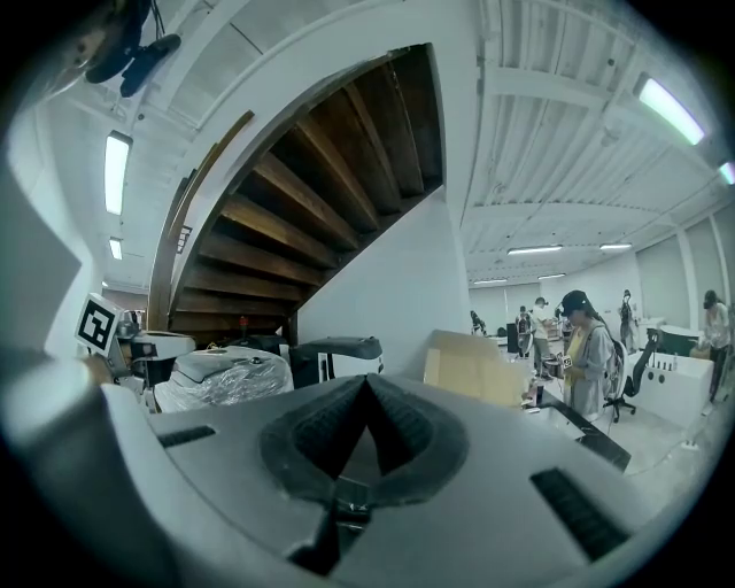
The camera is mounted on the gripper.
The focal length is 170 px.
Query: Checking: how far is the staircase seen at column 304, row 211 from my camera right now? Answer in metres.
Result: 0.987 metres
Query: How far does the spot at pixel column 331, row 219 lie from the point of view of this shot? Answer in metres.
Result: 1.193 metres
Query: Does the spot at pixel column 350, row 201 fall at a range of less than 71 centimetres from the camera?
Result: no
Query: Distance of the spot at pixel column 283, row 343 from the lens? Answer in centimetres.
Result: 162.1 centimetres
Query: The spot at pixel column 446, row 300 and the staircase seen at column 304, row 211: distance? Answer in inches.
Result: 51.5 inches
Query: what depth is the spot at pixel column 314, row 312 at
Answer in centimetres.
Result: 184.6 centimetres
